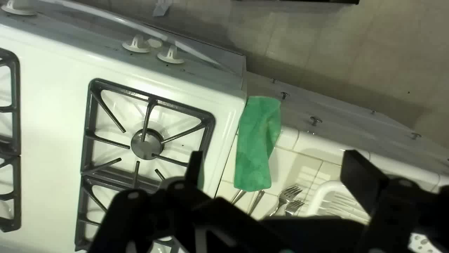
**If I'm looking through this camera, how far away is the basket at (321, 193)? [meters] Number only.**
0.438

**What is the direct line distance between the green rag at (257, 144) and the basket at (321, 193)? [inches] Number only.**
5.7

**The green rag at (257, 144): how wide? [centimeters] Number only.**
7.7

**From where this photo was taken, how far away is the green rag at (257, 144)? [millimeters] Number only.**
505

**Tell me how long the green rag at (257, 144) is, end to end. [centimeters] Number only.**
19.9

